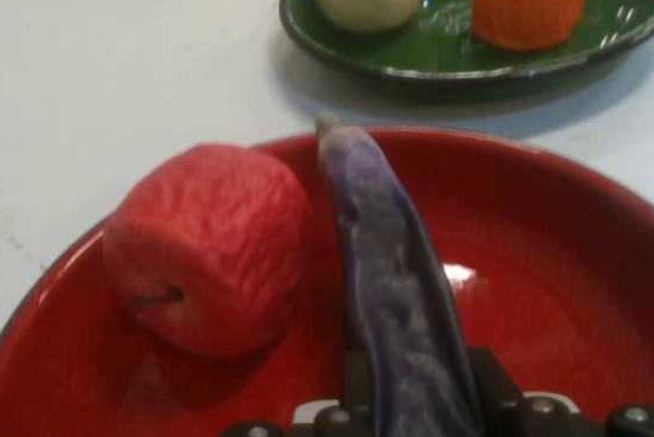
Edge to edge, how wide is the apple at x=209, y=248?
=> 7.1 centimetres
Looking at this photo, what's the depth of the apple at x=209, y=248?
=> 22.9 centimetres
